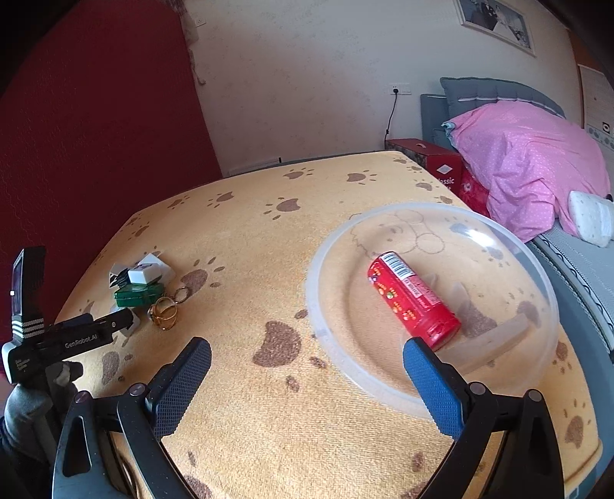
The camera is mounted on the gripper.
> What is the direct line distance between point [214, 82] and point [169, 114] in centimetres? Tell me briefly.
The distance from point [214, 82] to point [169, 114] is 60.4 cm.
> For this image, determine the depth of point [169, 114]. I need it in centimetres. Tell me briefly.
Point [169, 114] is at a depth of 82.5 cm.
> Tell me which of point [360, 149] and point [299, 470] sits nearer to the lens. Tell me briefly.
From the camera's viewpoint, the closer of point [360, 149] and point [299, 470] is point [299, 470].
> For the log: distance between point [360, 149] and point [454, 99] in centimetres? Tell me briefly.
The distance separating point [360, 149] and point [454, 99] is roughly 81.9 cm.
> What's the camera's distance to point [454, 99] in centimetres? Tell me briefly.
In this image, the depth of point [454, 99] is roughly 103.7 cm.
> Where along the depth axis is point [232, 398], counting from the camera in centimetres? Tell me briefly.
Point [232, 398] has a depth from the camera of 15.4 cm.
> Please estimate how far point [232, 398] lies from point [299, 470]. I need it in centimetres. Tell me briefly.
The straight-line distance between point [232, 398] and point [299, 470] is 7.4 cm.
